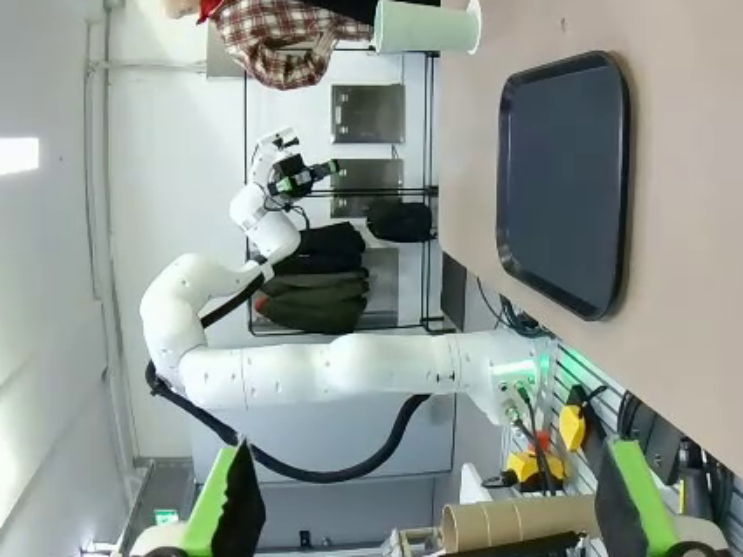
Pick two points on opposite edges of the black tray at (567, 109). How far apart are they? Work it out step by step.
Real size ≈ 26.7 cm
Edges: (558, 303), (567, 59)
Size in pixels = √((567 − 558)² + (303 − 59)²) = 244 px
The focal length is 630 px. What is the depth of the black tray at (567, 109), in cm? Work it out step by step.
Distance = focal length × real size ÷ size in pixels = 630 × 26.7 ÷ 244 = 68.9 cm
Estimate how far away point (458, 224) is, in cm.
112.7
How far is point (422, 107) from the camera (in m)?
4.386
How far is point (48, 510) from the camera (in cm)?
305.0
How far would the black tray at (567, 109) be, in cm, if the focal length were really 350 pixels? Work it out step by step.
Distance = focal length × real size ÷ size in pixels = 350 × 26.7 ÷ 244 = 38.3 cm
